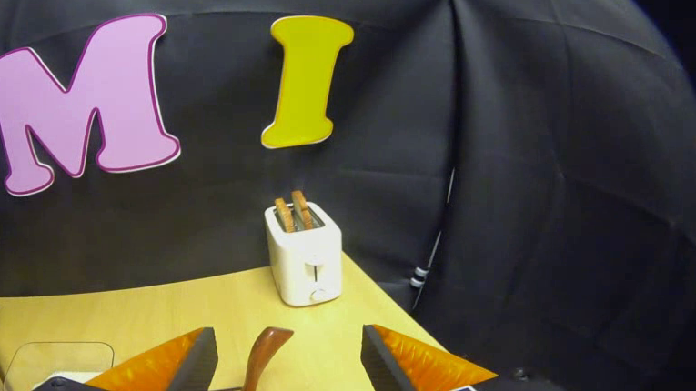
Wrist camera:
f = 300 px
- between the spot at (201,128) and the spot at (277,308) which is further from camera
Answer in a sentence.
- Between the spot at (201,128) and the spot at (277,308), the object deeper in the scene is the spot at (277,308).
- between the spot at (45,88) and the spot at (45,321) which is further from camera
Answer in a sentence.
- Between the spot at (45,88) and the spot at (45,321), the object deeper in the scene is the spot at (45,321).
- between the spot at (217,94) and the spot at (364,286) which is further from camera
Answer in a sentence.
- Between the spot at (217,94) and the spot at (364,286), the object deeper in the scene is the spot at (364,286).
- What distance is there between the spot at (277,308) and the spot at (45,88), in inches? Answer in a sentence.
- The vector from the spot at (277,308) to the spot at (45,88) has a length of 24.7 inches.
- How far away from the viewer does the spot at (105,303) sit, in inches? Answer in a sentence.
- Seen from the camera, the spot at (105,303) lies at a depth of 17.4 inches.
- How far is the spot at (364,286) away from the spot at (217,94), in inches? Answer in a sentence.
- Taking depth into account, the spot at (364,286) and the spot at (217,94) are 20.3 inches apart.
